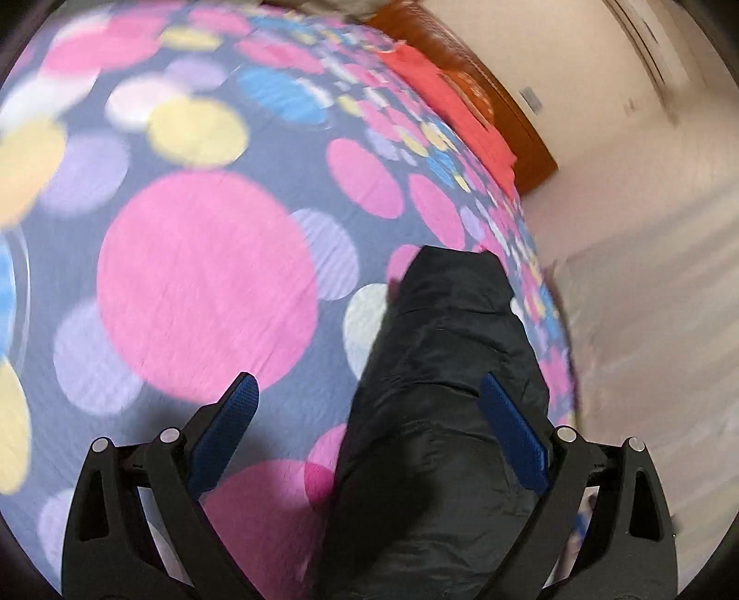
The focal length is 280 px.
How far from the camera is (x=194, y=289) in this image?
15.0cm

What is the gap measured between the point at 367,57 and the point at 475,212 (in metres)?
0.771

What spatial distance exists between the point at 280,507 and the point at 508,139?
186.1 cm

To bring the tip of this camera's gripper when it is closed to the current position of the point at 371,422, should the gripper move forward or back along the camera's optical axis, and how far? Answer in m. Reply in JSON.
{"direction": "forward", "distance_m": 0.041}

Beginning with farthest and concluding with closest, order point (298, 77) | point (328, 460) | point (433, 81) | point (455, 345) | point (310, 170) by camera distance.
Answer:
point (433, 81) → point (298, 77) → point (310, 170) → point (455, 345) → point (328, 460)

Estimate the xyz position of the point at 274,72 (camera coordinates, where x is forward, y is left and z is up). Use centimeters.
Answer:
(30.5, 14.5, 34.1)

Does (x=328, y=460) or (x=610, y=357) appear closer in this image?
(x=328, y=460)

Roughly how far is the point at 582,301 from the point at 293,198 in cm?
99.8

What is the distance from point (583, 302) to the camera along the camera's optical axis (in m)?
0.801

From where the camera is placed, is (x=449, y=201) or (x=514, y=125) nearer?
(x=449, y=201)

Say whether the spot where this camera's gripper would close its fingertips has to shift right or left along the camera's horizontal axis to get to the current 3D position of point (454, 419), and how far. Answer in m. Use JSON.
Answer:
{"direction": "right", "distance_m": 0.052}

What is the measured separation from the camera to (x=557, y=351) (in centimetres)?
71.0

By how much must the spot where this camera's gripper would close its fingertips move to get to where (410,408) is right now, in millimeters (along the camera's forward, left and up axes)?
(38, -25, -33)

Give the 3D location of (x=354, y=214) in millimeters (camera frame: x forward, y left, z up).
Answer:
(296, 18, 92)

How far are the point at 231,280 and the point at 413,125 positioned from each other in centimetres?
66.6

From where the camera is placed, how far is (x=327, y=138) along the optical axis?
319 mm

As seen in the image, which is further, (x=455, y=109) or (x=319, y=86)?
(x=455, y=109)

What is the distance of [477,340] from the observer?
20.7 centimetres

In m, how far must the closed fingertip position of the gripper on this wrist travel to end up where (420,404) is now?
0.058

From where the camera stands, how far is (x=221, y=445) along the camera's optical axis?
72 mm

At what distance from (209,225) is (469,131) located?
1.256 meters

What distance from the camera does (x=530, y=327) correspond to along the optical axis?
583 millimetres

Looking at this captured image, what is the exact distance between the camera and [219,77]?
0.218 m

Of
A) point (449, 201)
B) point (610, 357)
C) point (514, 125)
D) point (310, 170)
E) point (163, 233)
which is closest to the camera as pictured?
point (163, 233)

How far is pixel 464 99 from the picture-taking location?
1011 millimetres

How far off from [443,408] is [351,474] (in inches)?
2.85

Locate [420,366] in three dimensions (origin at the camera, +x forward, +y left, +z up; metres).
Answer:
(0.192, -0.034, -0.046)
